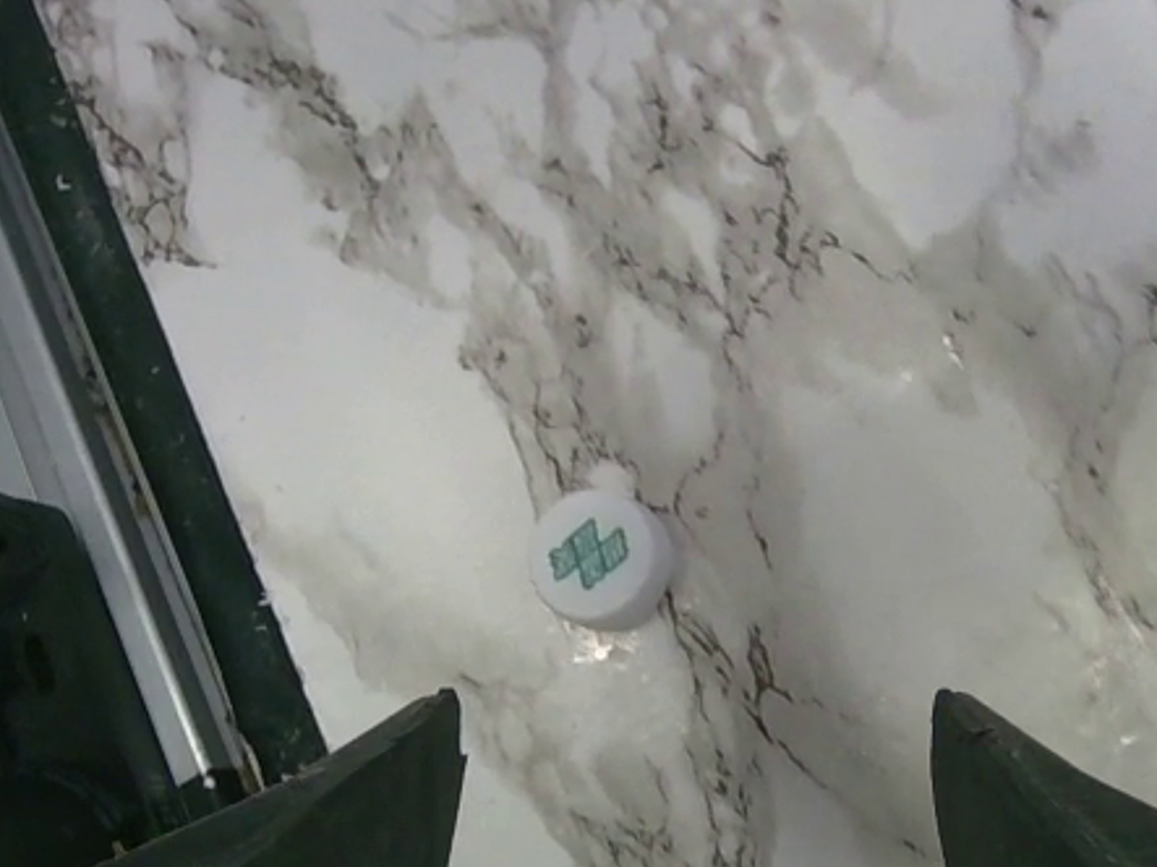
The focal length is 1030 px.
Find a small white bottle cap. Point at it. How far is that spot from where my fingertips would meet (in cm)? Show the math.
Where the fingertips would meet: pixel (691, 721), depth ≈ 14.9 cm
Small white bottle cap: pixel (604, 554), depth ≈ 22.0 cm
Forward = object depth − fingertip depth = 22.0 − 14.9 = 7.1 cm
Right of the fingertips ≈ -2.1 cm
Down from the fingertips ≈ -2.6 cm
Distance = √(forward² + right² + down²) = √(7.1² + (-2.1)² + (-2.6)²) = 7.8 cm
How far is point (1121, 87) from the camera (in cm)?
22.1
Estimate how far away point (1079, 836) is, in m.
0.090
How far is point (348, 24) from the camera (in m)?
0.270
